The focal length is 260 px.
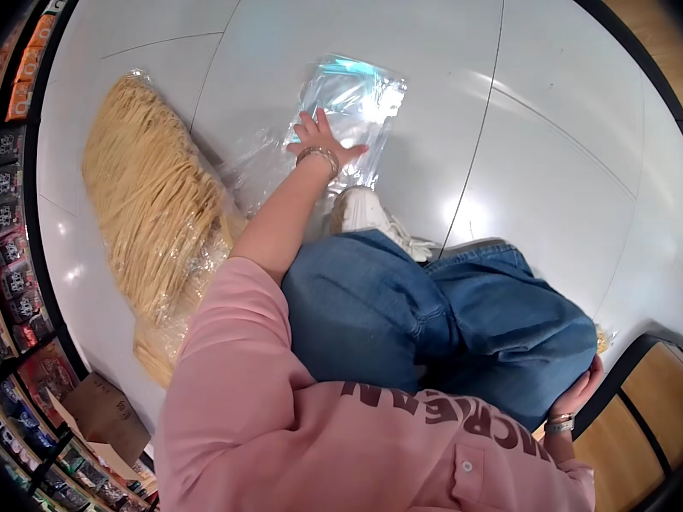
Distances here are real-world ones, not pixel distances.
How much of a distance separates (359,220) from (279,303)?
20.5 centimetres

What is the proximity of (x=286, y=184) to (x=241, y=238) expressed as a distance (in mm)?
105

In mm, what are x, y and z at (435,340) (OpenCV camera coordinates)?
(153, 138, 392)

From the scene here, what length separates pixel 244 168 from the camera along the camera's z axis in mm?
457

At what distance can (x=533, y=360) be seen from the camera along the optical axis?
0.291 metres

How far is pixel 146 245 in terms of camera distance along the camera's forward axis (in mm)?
386

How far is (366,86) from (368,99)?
0.98 inches

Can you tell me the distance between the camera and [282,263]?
0.287 metres

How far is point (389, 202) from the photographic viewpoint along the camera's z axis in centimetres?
48.3

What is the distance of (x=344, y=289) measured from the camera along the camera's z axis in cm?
28.8

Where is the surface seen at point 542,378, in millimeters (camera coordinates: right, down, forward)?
(304, 188, 279)

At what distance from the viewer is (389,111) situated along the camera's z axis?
0.431m

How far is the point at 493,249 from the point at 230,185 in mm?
522

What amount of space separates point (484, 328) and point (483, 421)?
19.3cm

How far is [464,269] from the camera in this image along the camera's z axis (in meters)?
0.447

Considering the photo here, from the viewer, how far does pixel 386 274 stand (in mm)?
305

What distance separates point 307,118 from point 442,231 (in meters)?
0.337

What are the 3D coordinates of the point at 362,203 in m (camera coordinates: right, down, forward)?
(0.032, -0.082, 0.406)
